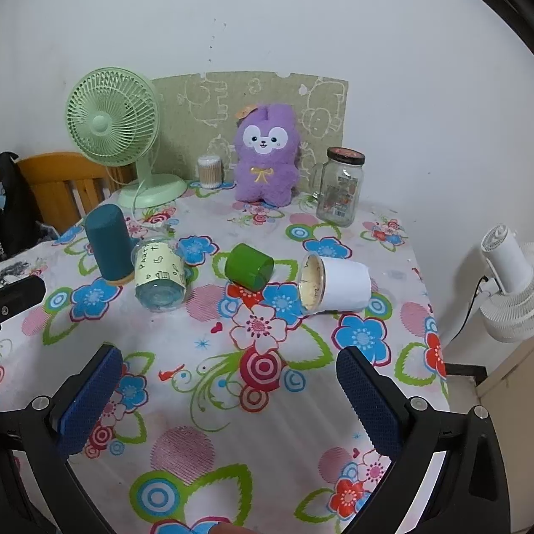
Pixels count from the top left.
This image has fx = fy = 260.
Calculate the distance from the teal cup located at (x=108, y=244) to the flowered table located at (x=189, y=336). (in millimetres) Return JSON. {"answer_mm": 163}
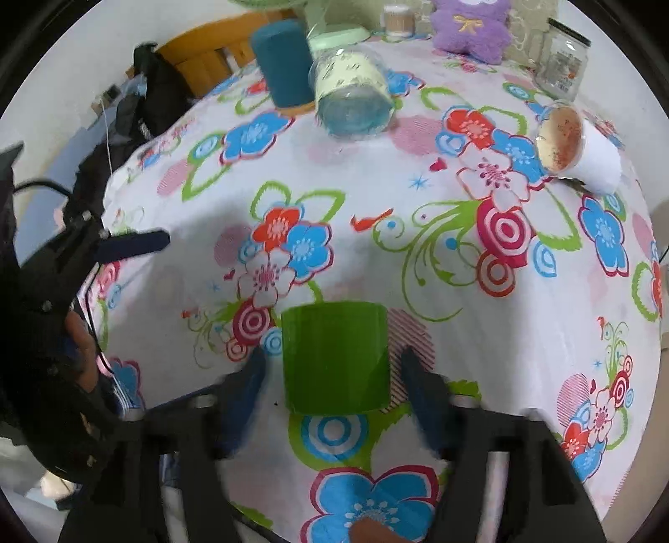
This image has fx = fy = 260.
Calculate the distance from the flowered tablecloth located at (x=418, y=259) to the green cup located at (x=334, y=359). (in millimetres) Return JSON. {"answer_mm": 91}
